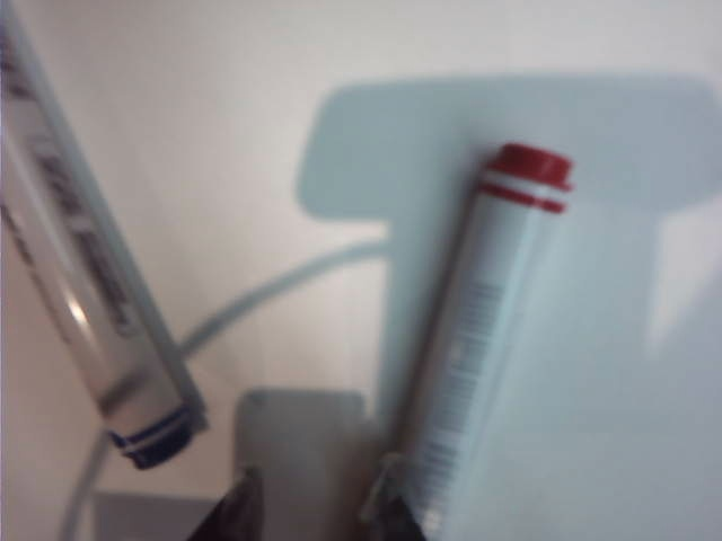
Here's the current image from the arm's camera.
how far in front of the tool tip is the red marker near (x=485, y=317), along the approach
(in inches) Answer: 0.7
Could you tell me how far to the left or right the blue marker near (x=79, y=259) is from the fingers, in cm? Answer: left: 5.0
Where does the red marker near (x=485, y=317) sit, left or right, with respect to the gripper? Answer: right
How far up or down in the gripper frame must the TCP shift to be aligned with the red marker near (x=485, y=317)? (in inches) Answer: up: 0.9
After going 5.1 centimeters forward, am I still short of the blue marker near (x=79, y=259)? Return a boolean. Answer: False
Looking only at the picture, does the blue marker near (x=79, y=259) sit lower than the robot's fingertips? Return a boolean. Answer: False
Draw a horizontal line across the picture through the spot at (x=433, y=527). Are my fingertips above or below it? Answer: Above
